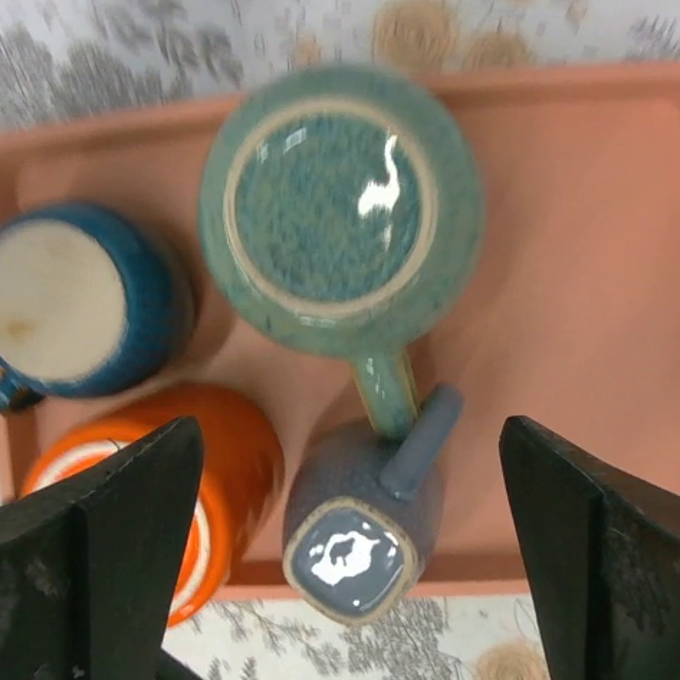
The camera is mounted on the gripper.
Q1. Calling sorted(objects, key=lambda o: o.y) on pixel coordinates with y pointing down, which is first, the small grey mug at column 364, row 532 or the dark blue mug at column 62, row 293?
A1. The dark blue mug.

Q2. Which is safer from a crop that removes the top part of the photo, the small grey mug at column 364, row 532 or the green mug at column 344, row 201?
A2. The small grey mug.

Q3. If the arm must grab whichever item is horizontally nearer the right edge of the image, which does it take, the small grey mug at column 364, row 532 or the orange mug at column 227, row 460?
A3. The small grey mug.

Q4. If you average the pixel positions of the green mug at column 344, row 201 and the orange mug at column 227, row 460, is the result to the right or left of the orange mug at column 227, row 460?
A4. Right.

Q5. Which way should the camera pan to push the dark blue mug at column 62, row 293 further from the centre of the view, left or right?
A5. Right.

Q6. After releasing the dark blue mug at column 62, row 293, which way in the camera image should the wrist move to get to the green mug at column 344, row 201, right or left?
A6. Right.

